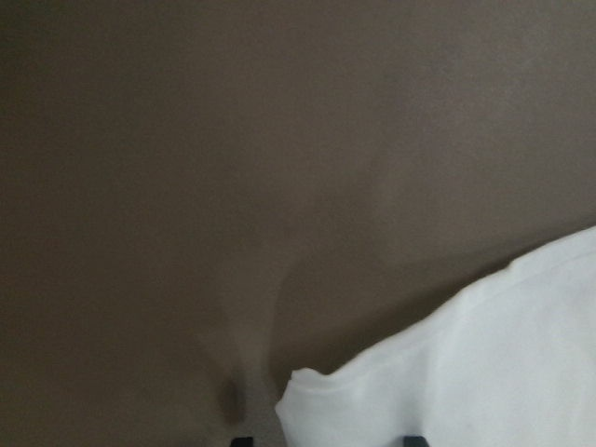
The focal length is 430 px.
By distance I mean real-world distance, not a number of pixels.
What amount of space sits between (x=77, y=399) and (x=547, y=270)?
185 millimetres

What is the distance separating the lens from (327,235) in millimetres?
166

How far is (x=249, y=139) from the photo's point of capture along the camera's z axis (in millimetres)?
158

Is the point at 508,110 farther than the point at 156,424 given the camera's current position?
Yes

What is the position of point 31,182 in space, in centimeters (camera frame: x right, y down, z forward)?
(-9.0, -1.4, 14.5)

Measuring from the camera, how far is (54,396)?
0.494ft

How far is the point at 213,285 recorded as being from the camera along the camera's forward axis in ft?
0.522

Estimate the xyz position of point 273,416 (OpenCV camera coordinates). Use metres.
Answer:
(-0.010, 0.074, 0.167)

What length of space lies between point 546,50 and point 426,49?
5.5cm

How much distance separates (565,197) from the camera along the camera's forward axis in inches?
7.34

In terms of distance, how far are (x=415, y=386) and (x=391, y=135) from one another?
0.303 feet

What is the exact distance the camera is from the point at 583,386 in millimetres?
169

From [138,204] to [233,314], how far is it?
52mm

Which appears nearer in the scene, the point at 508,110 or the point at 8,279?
the point at 8,279

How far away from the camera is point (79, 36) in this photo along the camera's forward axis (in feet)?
0.477

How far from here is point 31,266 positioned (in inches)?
5.78

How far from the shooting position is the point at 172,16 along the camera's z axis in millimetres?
151

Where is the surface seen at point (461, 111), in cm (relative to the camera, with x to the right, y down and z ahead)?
(6.6, -4.6, 17.4)

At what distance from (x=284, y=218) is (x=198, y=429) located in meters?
0.085

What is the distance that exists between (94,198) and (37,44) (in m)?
0.054

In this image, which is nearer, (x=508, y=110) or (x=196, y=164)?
(x=196, y=164)
